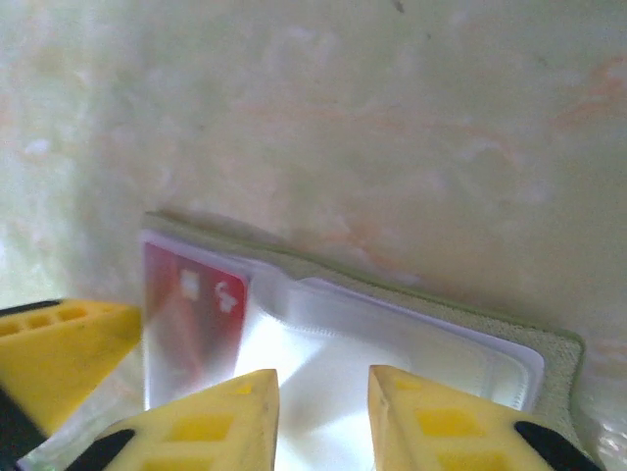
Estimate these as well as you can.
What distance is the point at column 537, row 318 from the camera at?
9.2 cm
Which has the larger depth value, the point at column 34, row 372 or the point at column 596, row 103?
the point at column 34, row 372
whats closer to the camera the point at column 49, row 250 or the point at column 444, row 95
the point at column 444, row 95
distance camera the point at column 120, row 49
15.6 cm
